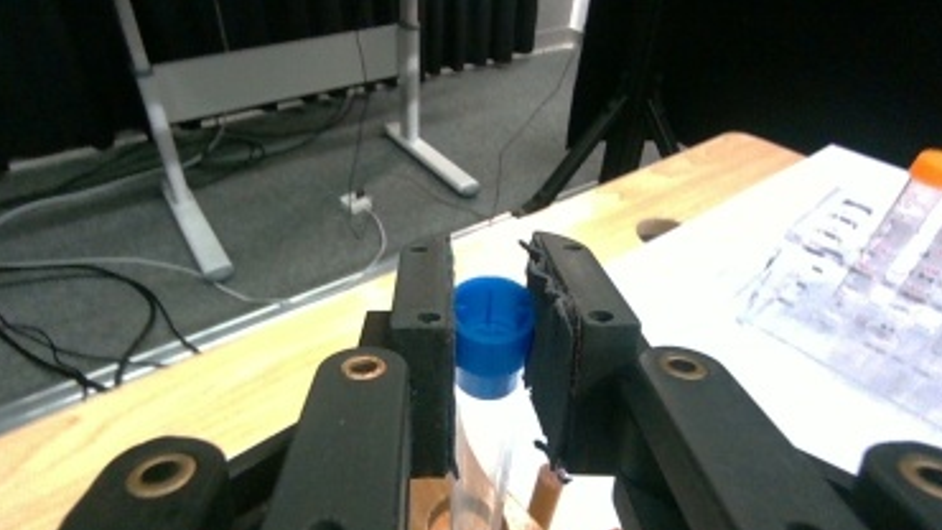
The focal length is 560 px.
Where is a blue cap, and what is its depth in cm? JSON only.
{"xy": [492, 299], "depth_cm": 9.6}
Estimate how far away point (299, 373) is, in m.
0.337
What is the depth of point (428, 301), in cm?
8.1
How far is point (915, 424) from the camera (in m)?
0.293
